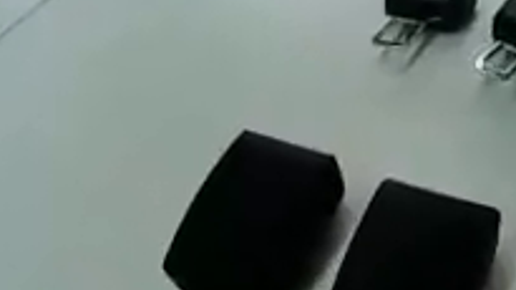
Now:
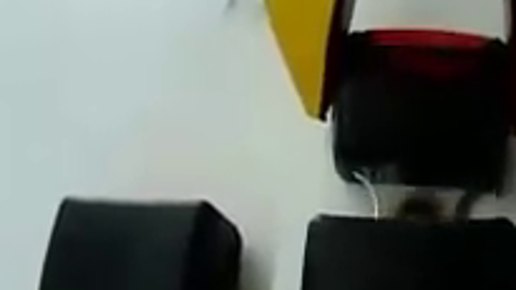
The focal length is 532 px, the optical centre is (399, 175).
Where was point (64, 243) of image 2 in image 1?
[235, 151]
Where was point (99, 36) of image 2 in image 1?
[281, 48]
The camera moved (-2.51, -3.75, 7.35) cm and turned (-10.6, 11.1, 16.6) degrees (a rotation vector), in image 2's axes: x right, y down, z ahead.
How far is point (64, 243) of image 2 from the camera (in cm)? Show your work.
In image 1: (235, 151)
Lens distortion: too large to triangulate
Depth by eye ≈ 11.2 cm
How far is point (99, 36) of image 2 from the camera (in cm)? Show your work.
In image 1: (281, 48)
Lens distortion: too large to triangulate
Depth by eye ≈ 18.4 cm
